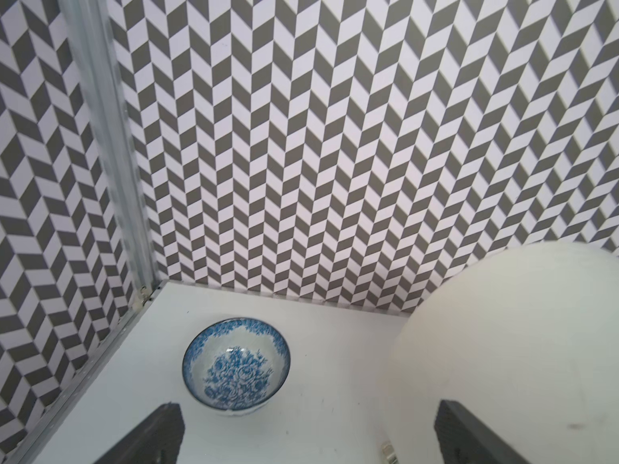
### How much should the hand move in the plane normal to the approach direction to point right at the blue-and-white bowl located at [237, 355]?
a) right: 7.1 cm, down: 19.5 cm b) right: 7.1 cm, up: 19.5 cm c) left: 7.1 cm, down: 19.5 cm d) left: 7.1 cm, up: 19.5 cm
c

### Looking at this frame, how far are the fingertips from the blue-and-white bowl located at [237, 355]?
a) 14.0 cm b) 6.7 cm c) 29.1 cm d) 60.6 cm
c

